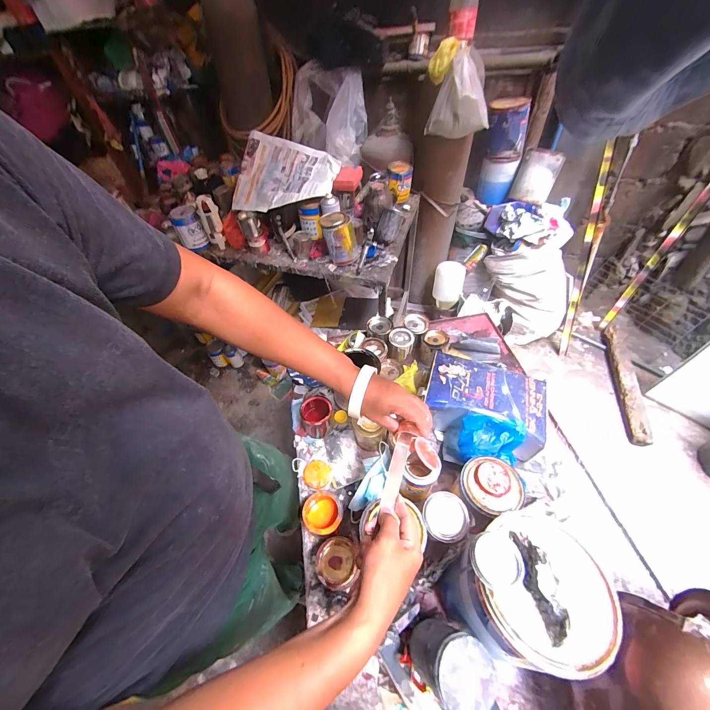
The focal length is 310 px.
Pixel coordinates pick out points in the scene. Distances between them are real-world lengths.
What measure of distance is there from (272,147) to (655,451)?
6.818 ft

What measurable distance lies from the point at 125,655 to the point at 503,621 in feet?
1.266

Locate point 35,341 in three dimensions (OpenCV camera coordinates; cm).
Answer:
(-21.2, -0.9, 20.4)

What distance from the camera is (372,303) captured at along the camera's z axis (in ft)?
5.249

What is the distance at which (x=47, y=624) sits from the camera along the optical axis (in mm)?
176

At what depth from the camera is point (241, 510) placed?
369 millimetres

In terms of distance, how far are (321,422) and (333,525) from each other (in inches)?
7.88

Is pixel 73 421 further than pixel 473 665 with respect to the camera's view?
No

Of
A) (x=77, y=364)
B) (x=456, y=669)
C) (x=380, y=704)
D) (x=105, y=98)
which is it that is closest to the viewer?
(x=77, y=364)

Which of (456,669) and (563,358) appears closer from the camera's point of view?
(456,669)

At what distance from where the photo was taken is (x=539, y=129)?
4.838 ft

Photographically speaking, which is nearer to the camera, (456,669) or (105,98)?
(456,669)

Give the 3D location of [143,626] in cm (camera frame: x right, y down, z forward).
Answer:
(-18.2, 23.3, 26.5)

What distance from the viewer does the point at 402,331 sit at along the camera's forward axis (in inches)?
32.93

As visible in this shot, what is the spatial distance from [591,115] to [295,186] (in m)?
1.075

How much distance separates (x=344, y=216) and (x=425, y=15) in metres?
1.059

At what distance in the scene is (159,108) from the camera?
161.9 cm

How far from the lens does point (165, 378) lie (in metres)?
0.315

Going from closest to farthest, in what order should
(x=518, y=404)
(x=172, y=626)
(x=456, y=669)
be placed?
(x=172, y=626) < (x=456, y=669) < (x=518, y=404)

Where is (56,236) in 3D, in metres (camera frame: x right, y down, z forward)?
(-0.219, -0.087, 0.227)

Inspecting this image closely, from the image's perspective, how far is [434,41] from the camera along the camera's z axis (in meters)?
1.355

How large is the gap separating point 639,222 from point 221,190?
7.060 ft

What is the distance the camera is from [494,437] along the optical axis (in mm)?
600
